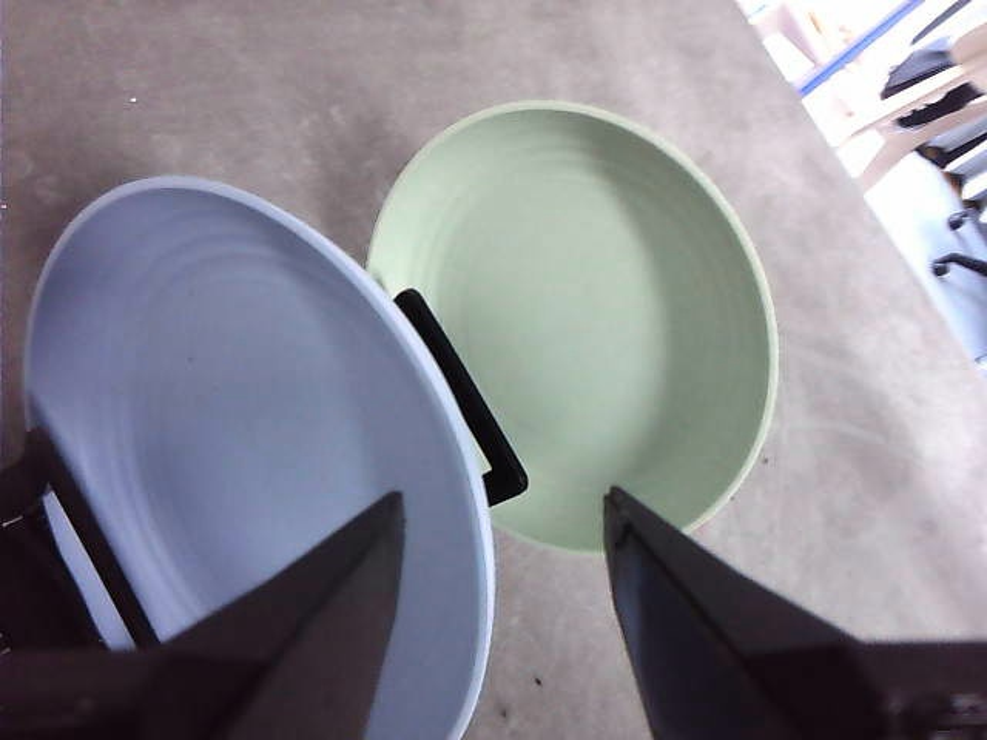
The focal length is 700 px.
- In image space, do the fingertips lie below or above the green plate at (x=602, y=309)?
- Below.
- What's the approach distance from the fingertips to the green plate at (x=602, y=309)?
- 7.7 inches.
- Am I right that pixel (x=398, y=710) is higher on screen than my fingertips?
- No.
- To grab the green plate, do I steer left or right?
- Right.
